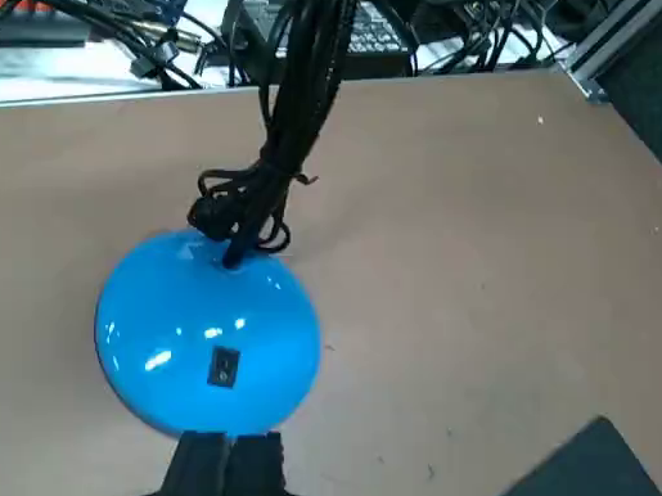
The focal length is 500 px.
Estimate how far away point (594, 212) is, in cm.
53.7
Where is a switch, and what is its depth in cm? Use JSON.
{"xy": [221, 368], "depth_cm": 26.9}
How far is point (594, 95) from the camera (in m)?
0.665
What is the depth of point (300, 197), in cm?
39.0
